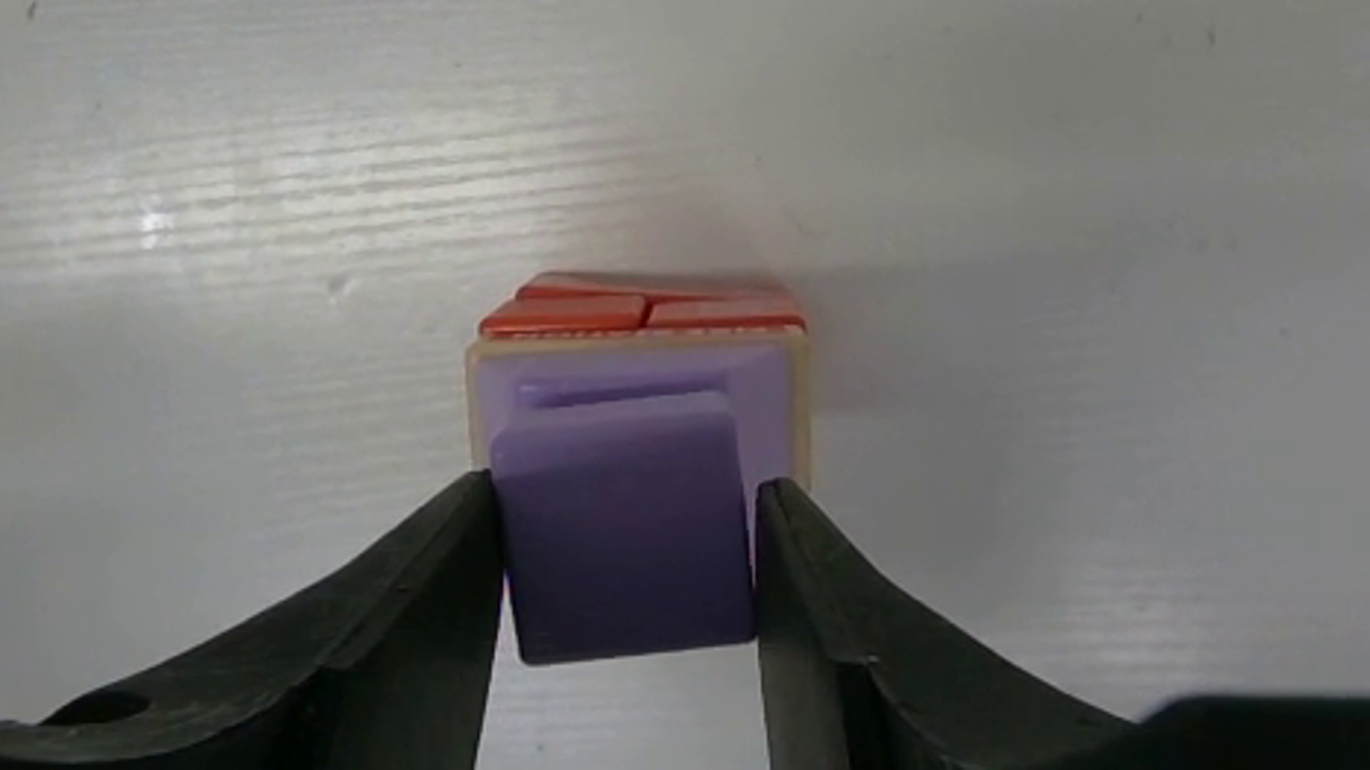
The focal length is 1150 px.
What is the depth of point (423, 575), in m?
0.108
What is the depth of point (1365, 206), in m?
0.258
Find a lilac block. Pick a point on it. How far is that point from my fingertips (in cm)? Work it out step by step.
Where the fingertips would meet: at (624, 505), depth ≈ 14.9 cm
Lilac block: at (622, 490), depth ≈ 14.3 cm
Ahead = object depth - fingertip depth = 14.3 - 14.9 = -0.6 cm
Right of the fingertips ≈ 0.0 cm
Down from the fingertips ≈ -0.3 cm
Distance = √(ahead² + right² + down²) = √((-0.6)² + 0.0² + (-0.3)²) = 0.7 cm
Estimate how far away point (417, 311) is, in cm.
27.2
